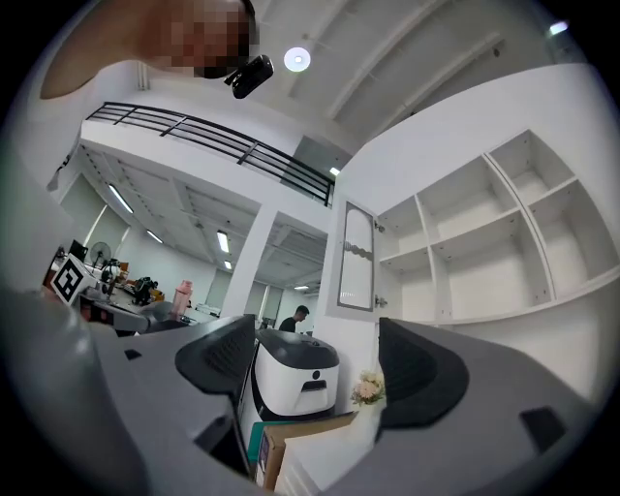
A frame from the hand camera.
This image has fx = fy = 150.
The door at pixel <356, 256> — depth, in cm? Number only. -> 69.0
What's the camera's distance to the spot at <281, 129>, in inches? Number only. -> 118.8
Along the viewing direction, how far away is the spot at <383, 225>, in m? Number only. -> 0.892
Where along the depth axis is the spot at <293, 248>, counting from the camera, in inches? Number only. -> 129.8
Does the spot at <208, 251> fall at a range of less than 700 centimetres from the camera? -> Yes.
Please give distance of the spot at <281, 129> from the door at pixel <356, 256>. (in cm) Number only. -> 385.6
